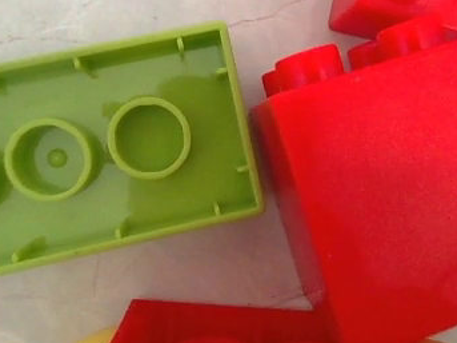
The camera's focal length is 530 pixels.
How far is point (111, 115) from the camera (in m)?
0.09
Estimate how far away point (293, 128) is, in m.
0.07
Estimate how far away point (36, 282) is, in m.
0.10
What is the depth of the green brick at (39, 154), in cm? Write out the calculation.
Physical size ≈ 3.1 cm
Opposite edges: (20, 62), (61, 259)
Size in the image = √((61 - 20)² + (259 - 62)²) = 201 px
Distance from the camera = focal length · physical size / size in the image = 530 · 3.1 / 201 = 8.2 cm
